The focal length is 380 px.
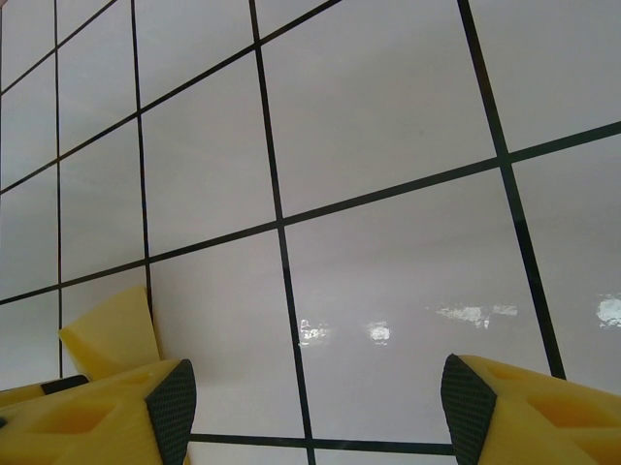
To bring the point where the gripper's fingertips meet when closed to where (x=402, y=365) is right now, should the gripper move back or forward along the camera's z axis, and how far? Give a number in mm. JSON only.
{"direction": "forward", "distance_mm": 57}

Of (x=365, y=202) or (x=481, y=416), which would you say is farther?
(x=365, y=202)

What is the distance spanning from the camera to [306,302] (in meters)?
0.175

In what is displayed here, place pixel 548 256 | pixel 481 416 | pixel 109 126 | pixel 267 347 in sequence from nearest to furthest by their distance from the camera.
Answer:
pixel 481 416 → pixel 548 256 → pixel 267 347 → pixel 109 126

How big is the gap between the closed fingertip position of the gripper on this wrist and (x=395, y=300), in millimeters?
70

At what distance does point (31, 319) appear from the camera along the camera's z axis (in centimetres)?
29.7

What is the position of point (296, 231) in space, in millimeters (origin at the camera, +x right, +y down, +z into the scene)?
(-6, -3, 181)

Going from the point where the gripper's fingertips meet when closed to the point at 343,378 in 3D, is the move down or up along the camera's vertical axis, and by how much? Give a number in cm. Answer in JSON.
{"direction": "down", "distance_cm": 2.6}

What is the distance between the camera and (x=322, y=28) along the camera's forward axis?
18.5 centimetres

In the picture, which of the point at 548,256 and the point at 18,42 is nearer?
the point at 548,256

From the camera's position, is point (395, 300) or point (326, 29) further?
point (326, 29)

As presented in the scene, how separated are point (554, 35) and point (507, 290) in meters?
0.092

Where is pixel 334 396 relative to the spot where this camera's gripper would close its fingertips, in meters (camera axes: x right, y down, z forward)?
(0.008, 0.034, 0.070)

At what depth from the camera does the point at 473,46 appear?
14.8 cm

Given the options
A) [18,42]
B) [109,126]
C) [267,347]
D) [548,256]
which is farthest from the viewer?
[18,42]

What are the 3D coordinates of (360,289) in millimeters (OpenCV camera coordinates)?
(21, 22, 162)

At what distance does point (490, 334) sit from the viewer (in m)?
0.136

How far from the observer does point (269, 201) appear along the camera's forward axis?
0.191 metres

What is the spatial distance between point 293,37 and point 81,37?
21.0 cm

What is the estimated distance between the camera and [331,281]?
17.0 cm

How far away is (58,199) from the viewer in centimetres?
29.4

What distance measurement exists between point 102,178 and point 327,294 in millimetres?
192

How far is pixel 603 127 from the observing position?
125mm

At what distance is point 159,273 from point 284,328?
0.093 meters

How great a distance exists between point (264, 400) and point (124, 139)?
193 mm

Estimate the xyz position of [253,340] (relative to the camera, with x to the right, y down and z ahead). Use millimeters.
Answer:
(-28, 51, 187)

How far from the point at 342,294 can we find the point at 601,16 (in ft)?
0.445
